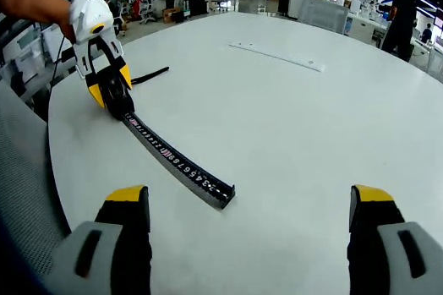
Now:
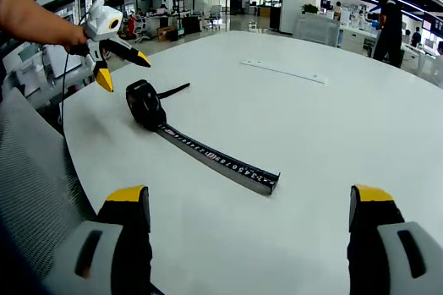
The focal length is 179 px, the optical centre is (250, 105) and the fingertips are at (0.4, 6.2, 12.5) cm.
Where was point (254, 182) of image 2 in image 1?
[205, 191]
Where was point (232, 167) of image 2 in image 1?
[183, 170]
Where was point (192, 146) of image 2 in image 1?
[150, 140]
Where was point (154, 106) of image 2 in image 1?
[118, 93]
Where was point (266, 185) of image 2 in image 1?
[217, 198]
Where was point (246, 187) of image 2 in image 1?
[197, 195]
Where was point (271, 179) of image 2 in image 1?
[225, 190]
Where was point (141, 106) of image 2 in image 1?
[107, 93]
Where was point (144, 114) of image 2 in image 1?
[110, 102]
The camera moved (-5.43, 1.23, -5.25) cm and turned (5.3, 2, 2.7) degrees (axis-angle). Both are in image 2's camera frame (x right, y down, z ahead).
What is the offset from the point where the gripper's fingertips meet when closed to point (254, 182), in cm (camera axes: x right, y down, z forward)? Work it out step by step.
Match in image 1: (205, 191)
Lens distortion: too large to triangulate
Depth ≈ 21.2 cm
Right of the camera ≈ 0.5 cm
Down from the camera ≈ 9.6 cm
From the fingertips = (right, down, depth) − fingertips = (0.5, 9.6, 21.2) − (0.4, 6.2, 12.5) = (0.1, 3.4, 8.7) cm
Between the fingers? no
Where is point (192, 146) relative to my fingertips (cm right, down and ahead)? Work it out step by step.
Match in image 1: (150, 140)
Lens distortion: too large to triangulate
Depth ≈ 26.3 cm
Right of the camera ≈ -9.1 cm
Down from the camera ≈ 6.3 cm
From the fingertips = (right, down, depth) − fingertips = (-9.1, 6.3, 26.3) − (0.4, 6.2, 12.5) = (-9.5, 0.1, 13.8) cm
Between the fingers? no
